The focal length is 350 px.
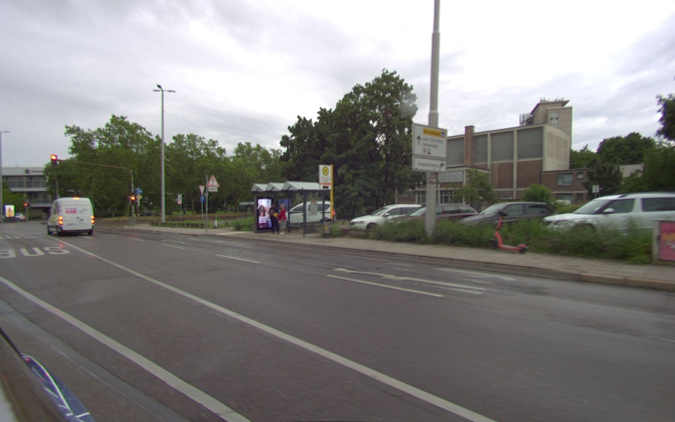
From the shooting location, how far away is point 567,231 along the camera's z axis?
10.7 meters

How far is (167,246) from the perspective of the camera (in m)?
17.2

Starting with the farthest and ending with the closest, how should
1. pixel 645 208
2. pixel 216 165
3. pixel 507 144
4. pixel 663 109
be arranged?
pixel 507 144 → pixel 216 165 → pixel 663 109 → pixel 645 208

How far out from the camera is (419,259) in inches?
409

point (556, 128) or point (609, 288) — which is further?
point (556, 128)

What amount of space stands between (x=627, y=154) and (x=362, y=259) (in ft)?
258

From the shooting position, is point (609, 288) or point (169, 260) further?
point (169, 260)

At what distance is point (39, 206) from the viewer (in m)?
79.5

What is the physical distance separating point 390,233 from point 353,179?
28217 mm

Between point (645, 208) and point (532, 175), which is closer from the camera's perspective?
point (645, 208)

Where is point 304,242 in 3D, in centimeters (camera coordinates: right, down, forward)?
(-123, 141, 1546)

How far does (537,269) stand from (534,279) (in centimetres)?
31

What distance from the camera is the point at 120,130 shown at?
5607 cm

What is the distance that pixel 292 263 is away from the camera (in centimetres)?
1079

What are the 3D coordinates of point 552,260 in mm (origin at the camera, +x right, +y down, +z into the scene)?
(5659, 1274, 9016)

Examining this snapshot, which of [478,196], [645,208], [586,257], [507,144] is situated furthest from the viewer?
[507,144]

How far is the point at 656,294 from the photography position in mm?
6525

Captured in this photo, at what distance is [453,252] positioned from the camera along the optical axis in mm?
10867

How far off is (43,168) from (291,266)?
82851 millimetres

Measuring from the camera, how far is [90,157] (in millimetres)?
50547

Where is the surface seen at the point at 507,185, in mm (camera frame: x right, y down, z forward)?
(34403, -4713, 68917)

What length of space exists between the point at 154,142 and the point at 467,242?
5608 centimetres

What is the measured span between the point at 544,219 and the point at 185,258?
12187 mm
